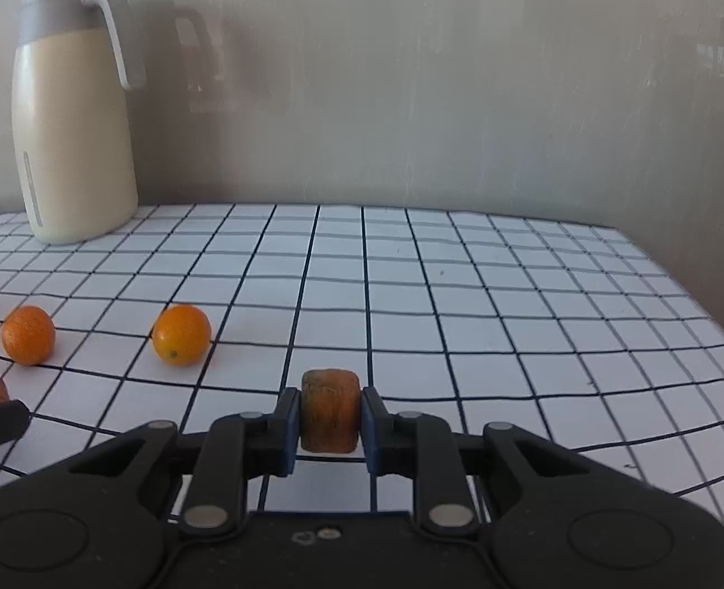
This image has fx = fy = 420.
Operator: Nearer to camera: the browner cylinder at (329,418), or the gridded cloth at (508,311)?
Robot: browner cylinder
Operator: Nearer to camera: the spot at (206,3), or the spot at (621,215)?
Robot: spot at (206,3)
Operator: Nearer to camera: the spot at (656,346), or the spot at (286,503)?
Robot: spot at (286,503)
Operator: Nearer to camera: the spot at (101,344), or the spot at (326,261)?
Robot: spot at (101,344)
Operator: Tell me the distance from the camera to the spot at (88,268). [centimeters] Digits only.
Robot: 31.4
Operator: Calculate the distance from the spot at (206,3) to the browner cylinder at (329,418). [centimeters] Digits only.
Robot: 45.9
